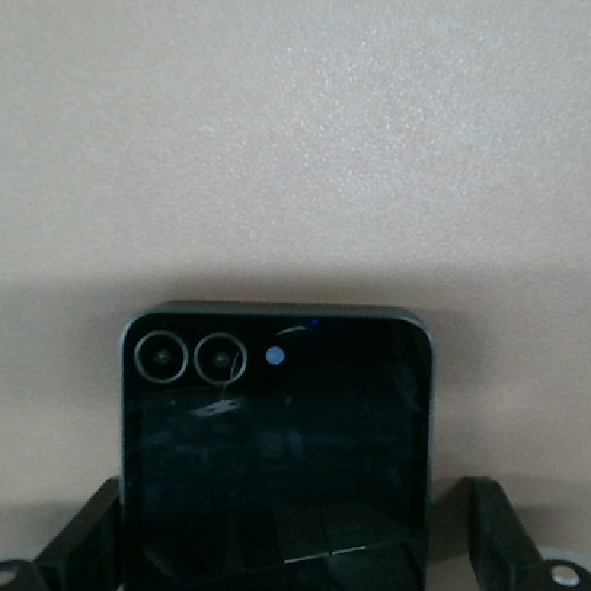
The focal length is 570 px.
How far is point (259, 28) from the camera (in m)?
0.133
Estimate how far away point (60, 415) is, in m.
0.142
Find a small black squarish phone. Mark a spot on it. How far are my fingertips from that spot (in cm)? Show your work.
Where the fingertips would meet: pixel (303, 493), depth ≈ 16.4 cm
Small black squarish phone: pixel (278, 419), depth ≈ 12.6 cm
Forward = object depth - fingertip depth = 12.6 - 16.4 = -3.8 cm
Right of the fingertips ≈ -0.3 cm
Down from the fingertips ≈ -3.1 cm
Total distance = √(forward² + right² + down²) = √((-3.8)² + (-0.3)² + (-3.1)²) = 4.9 cm
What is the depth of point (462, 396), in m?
0.143
